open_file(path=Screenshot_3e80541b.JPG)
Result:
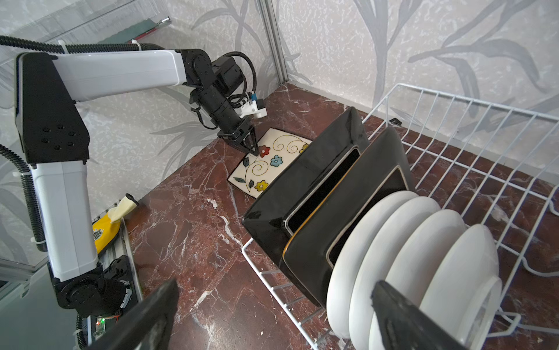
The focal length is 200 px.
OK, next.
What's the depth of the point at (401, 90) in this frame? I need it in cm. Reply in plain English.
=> The point at (401, 90) appears at a camera distance of 48.5 centimetres.
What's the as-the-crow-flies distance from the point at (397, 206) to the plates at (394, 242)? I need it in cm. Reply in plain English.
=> As the crow flies, the point at (397, 206) to the plates at (394, 242) is 4.1 centimetres.
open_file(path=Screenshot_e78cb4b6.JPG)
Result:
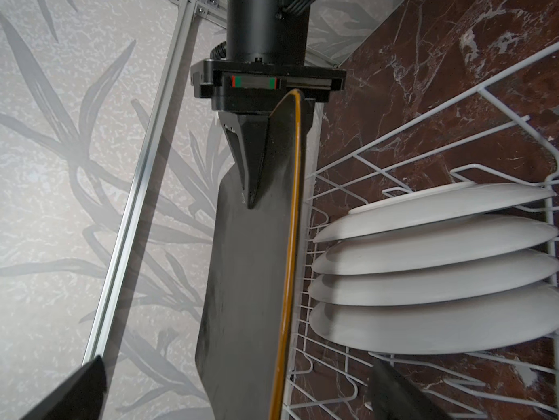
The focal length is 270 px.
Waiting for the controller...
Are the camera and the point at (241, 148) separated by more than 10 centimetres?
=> Yes.
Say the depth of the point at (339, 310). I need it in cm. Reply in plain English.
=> The distance between the lens and the point at (339, 310) is 23.2 centimetres.
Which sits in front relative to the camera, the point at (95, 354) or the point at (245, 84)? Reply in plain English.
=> Of the point at (245, 84) and the point at (95, 354), the one nearer the lens is the point at (245, 84).
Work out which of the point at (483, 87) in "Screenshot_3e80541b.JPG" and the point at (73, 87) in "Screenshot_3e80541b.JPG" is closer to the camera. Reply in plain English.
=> Checking the point at (483, 87) in "Screenshot_3e80541b.JPG" against the point at (73, 87) in "Screenshot_3e80541b.JPG", the one with less depth is the point at (73, 87) in "Screenshot_3e80541b.JPG".
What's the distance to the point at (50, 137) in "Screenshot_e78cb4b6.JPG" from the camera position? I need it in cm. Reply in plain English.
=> Looking through the camera, the point at (50, 137) in "Screenshot_e78cb4b6.JPG" is about 46.5 centimetres away.
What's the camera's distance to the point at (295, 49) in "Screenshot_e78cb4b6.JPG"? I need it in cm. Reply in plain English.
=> The point at (295, 49) in "Screenshot_e78cb4b6.JPG" sits 18.6 centimetres from the camera.
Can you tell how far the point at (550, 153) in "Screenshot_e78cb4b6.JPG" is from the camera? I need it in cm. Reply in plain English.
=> The point at (550, 153) in "Screenshot_e78cb4b6.JPG" lies at roughly 31.3 centimetres from the camera.
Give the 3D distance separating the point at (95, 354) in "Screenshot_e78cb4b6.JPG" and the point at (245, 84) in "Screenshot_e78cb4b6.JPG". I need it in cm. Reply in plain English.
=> Measured point to point, the point at (95, 354) in "Screenshot_e78cb4b6.JPG" and the point at (245, 84) in "Screenshot_e78cb4b6.JPG" are 47.9 centimetres apart.
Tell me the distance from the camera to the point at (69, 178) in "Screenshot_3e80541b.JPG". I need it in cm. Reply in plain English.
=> The point at (69, 178) in "Screenshot_3e80541b.JPG" is at a depth of 29.3 centimetres.
